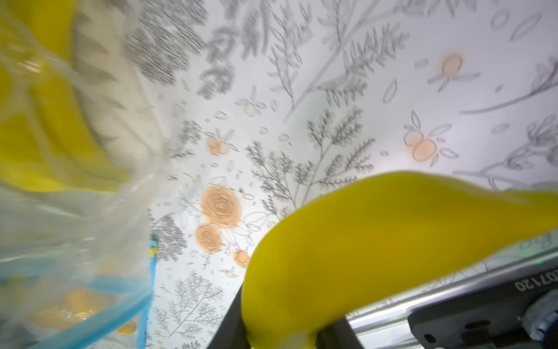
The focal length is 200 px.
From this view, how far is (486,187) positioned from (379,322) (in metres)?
0.135

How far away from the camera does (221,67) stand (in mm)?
133

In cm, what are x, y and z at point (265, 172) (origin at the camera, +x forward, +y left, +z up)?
(15.3, 1.0, 0.1)

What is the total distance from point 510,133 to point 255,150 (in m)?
0.148

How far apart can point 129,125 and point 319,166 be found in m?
0.164

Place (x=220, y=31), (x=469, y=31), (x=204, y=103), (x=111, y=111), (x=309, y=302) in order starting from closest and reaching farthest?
(x=309, y=302) → (x=469, y=31) → (x=220, y=31) → (x=204, y=103) → (x=111, y=111)

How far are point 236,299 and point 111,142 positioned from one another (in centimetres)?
18.6

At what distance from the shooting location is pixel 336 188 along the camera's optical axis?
0.465ft

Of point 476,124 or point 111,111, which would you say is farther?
point 111,111

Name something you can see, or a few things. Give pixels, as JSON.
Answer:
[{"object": "loose yellow banana", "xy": [377, 242]}]

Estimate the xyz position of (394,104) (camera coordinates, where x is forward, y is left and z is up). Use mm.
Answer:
(114, -67, 38)

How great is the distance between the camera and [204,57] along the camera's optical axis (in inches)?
5.29

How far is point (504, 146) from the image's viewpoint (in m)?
0.107

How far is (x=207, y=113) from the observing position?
148mm

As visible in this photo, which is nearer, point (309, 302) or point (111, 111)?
point (309, 302)

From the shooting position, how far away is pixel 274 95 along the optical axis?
0.429 ft

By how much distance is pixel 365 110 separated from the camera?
12.0cm

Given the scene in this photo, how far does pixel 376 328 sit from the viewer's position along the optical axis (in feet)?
0.593
